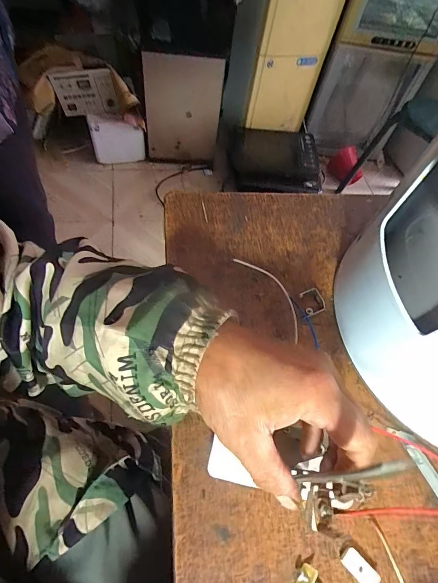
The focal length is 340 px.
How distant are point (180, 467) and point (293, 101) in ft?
4.428

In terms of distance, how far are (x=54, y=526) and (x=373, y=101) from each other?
170.5 centimetres

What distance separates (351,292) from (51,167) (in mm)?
1441

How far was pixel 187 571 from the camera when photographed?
0.771 feet

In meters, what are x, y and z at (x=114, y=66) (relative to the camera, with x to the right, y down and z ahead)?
(-0.334, -0.717, 1.096)

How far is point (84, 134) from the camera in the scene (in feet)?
4.183

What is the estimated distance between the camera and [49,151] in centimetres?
135.1

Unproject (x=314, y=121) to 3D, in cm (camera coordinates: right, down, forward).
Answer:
(39.0, -69.5, 140.8)

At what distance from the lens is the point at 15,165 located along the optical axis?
807 mm

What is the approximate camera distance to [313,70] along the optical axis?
119.9cm

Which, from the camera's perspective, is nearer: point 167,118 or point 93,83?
point 93,83

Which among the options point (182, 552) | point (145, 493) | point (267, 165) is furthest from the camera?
point (267, 165)

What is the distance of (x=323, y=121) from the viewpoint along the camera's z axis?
56.47 inches

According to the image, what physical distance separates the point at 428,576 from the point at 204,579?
0.162 metres

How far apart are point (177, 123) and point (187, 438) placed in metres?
1.192

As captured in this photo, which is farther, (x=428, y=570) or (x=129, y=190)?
(x=129, y=190)

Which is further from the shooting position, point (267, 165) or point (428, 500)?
point (267, 165)

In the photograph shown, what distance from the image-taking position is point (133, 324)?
22.1cm

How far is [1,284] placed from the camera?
0.954 feet

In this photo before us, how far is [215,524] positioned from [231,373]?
125mm

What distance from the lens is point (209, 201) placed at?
38.5 cm

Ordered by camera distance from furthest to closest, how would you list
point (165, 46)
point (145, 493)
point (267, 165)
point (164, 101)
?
point (267, 165) > point (164, 101) > point (165, 46) > point (145, 493)

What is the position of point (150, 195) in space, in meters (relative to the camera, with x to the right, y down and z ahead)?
(-0.263, -0.369, 1.320)
